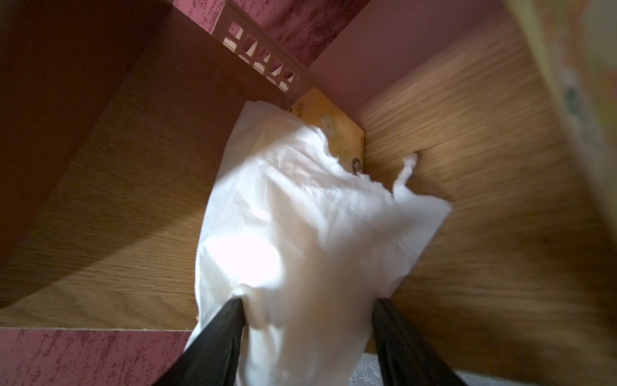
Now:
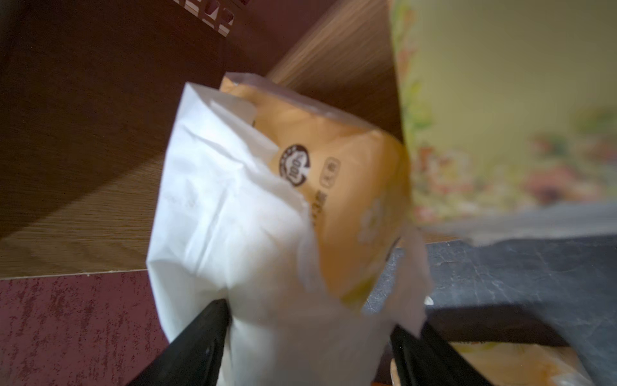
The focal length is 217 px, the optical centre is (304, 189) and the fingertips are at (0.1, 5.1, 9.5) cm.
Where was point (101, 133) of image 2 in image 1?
[164, 178]
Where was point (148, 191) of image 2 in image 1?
[195, 240]
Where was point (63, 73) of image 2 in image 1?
[145, 122]
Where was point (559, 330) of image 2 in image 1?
out of view
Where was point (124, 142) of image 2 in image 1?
[182, 188]
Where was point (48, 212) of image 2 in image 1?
[102, 256]
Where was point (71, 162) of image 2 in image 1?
[133, 205]
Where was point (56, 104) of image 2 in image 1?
[133, 149]
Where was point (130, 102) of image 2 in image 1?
[195, 149]
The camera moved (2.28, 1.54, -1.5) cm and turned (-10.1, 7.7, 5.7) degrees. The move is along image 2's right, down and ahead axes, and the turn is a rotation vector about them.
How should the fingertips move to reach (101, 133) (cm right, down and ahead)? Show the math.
Match in image 1: (164, 178)
Lens distortion: small, but non-square pixels can throw off triangulation
Estimated depth ~ 16.2 cm
Right of the camera ~ -15.3 cm
Down from the camera ~ -3.9 cm
From the fingertips = (right, down, depth) - fingertips = (-15.3, -3.9, 16.2) - (0.1, 5.1, 9.5) = (-15.4, -9.0, 6.7) cm
Between the fingers? no
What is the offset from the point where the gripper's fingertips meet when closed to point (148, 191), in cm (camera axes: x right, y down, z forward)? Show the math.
Match in image 1: (195, 240)
Lens distortion: small, but non-square pixels can throw off triangulation
Estimated depth ~ 17.3 cm
Right of the camera = (x - centre x) * depth / focal length = (148 - 304) * 17.3 / 217 = -12.4 cm
Down from the camera = (y - centre y) * depth / focal length = (191 - 189) * 17.3 / 217 = 0.2 cm
From the fingertips = (right, down, depth) - fingertips = (-12.4, 0.2, 17.3) - (0.1, 5.1, 9.5) = (-12.5, -4.9, 7.8) cm
Between the fingers? no
